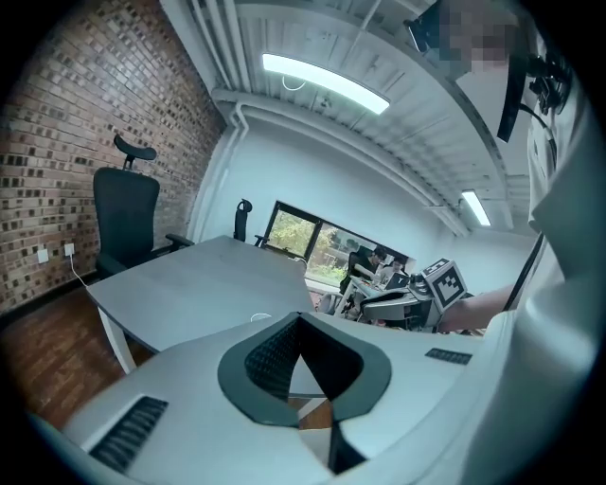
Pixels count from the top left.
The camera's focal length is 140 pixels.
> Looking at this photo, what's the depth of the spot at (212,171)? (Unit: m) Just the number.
2.177
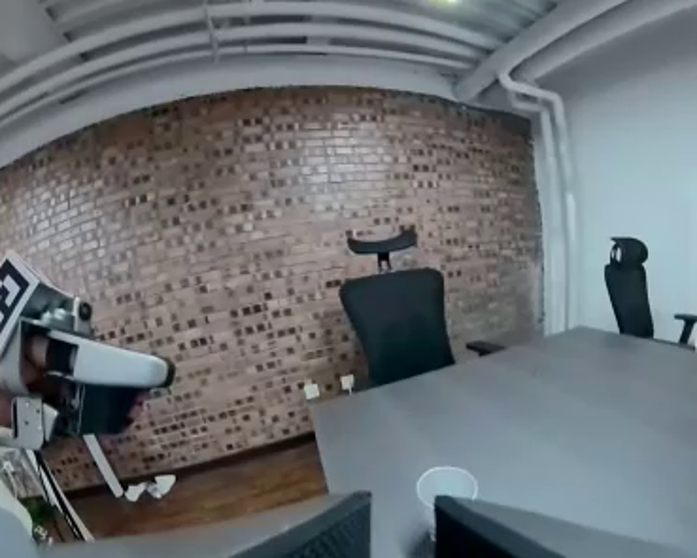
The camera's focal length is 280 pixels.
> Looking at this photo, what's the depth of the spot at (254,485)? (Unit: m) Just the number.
1.456
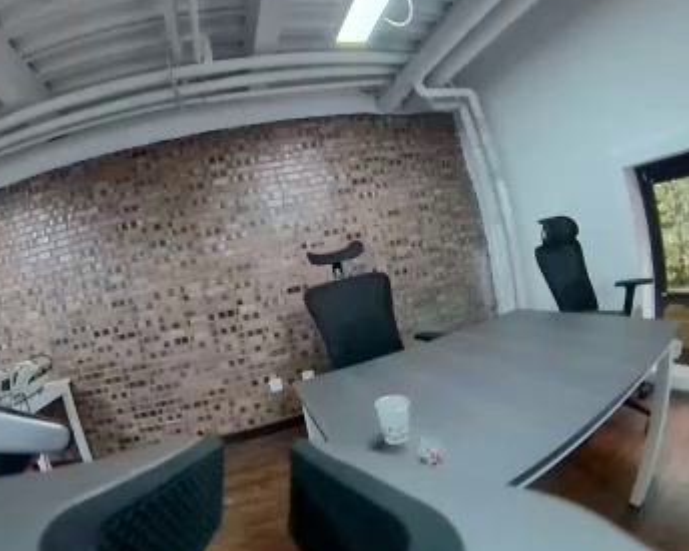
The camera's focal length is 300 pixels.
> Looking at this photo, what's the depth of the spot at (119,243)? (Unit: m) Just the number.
1.785
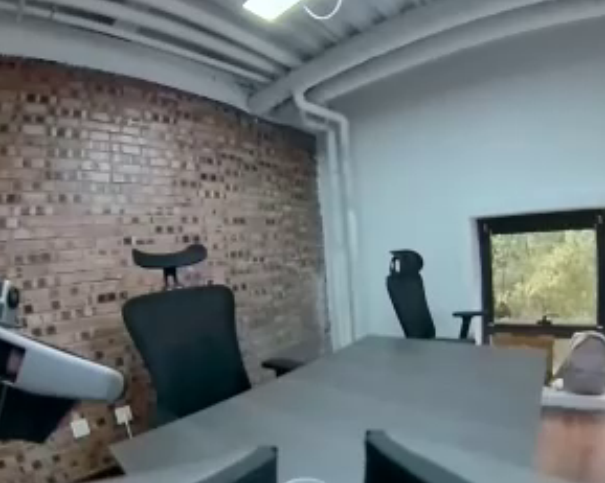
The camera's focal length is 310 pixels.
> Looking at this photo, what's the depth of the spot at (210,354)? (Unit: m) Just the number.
1.298
